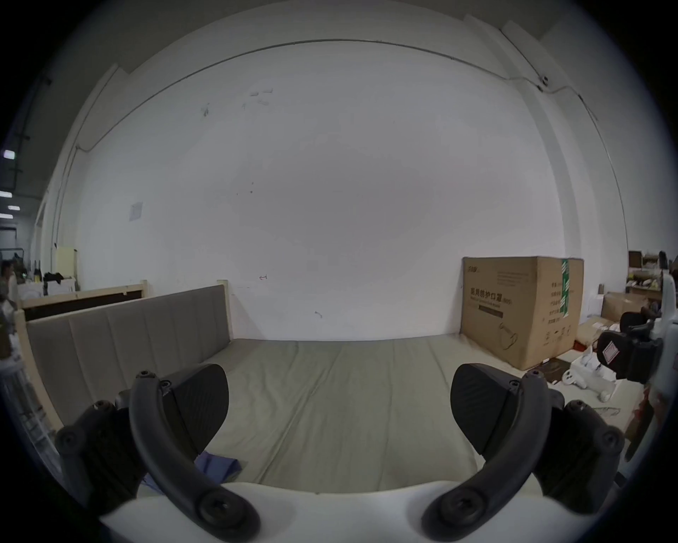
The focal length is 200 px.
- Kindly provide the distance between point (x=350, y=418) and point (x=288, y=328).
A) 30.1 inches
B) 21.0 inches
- A
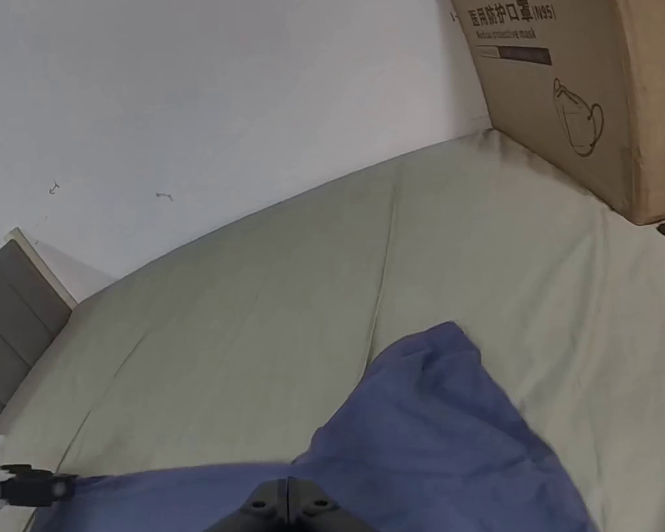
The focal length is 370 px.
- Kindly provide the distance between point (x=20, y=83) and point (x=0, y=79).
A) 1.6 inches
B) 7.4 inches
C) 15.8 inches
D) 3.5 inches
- D
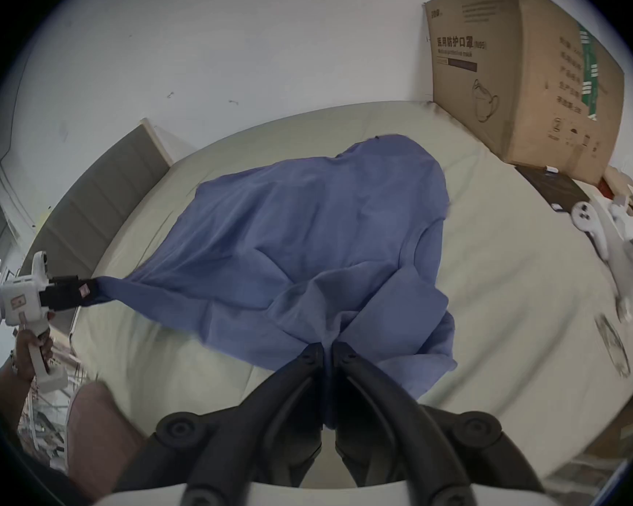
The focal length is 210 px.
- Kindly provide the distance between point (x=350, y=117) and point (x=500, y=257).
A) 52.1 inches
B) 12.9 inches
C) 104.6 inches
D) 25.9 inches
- D
